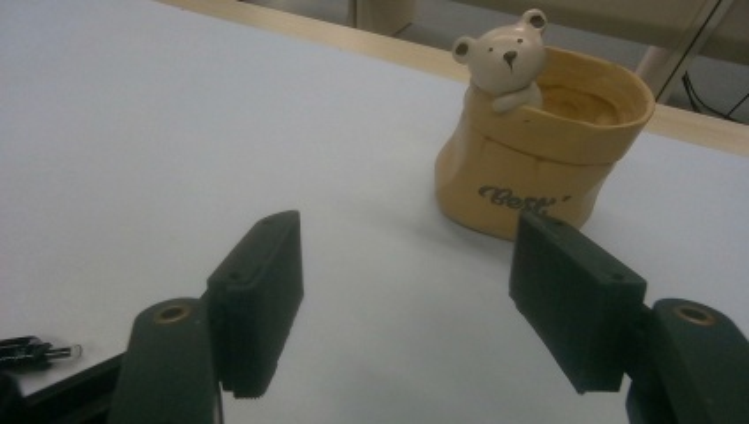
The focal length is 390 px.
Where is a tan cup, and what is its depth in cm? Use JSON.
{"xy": [527, 159], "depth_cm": 16.6}
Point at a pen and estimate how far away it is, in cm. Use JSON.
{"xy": [27, 354], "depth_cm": 14.8}
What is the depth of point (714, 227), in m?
0.220
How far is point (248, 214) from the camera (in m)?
0.213
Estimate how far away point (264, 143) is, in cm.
25.8
